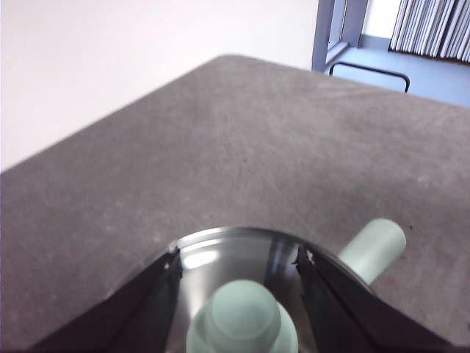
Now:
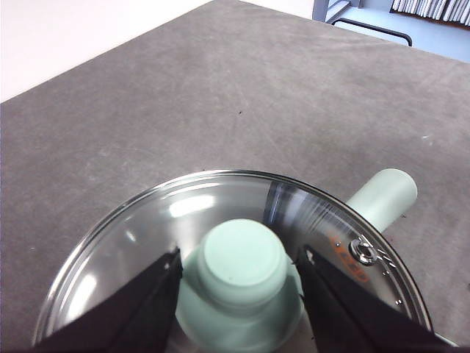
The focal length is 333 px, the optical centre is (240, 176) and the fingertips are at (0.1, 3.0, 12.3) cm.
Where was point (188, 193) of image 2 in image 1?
[198, 250]
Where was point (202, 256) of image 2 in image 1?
[209, 314]
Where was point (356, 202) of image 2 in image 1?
[349, 253]
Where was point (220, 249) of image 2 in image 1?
[225, 309]
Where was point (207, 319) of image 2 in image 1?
out of view
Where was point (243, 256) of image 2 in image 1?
[244, 316]
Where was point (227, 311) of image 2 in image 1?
out of view
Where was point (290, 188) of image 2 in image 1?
[290, 243]
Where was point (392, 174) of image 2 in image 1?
[381, 226]
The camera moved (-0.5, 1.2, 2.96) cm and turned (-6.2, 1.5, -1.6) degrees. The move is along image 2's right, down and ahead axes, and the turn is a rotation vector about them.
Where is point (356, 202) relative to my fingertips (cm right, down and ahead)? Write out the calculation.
Same point in image 1: (349, 253)
Lens distortion: small
Corrected for the turn = (349, 253) rotated by (6.2, -1.5, 1.6) degrees = (336, 218)
Parallax in x = 336 - 356 = -20 px
Pixels from centre = 336 - 240 = 96 px
Depth = (focal length * move right - pixels from centre * move ahead) / parallax = (333 * (-0.5) - 96 * 2.96) / (-20) = (-166.5 - 284.16) / (-20) = -450.66 / (-20) = 22.5 cm
Right of the camera = (x - centre x) * depth / focal length = (356 - 240) * 22.5 / 333 = 7.8 cm
Down from the camera = (y - centre y) * depth / focal length = (202 - 176) * 22.5 / 333 = 1.8 cm
From the fingertips = (right, down, depth) - fingertips = (7.8, 1.8, 22.5) - (0.1, 3.0, 12.3) = (7.7, -1.2, 10.2) cm
Between the fingers? no
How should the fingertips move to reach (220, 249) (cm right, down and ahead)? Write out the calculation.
Same point in image 1: (225, 309)
Lens distortion: small, but the parallax is too slight for a reliable depth
Depth ≈ 10.4 cm
Right of the camera = (x - centre x) * depth / focal length = (220 - 240) * 10.4 / 333 = -0.6 cm
Down from the camera = (y - centre y) * depth / focal length = (249 - 176) * 10.4 / 333 = 2.3 cm
From the fingertips = (right, down, depth) - fingertips = (-0.6, 2.3, 10.4) - (0.1, 3.0, 12.3) = (-0.7, -0.7, -1.9) cm
Between the fingers? maybe
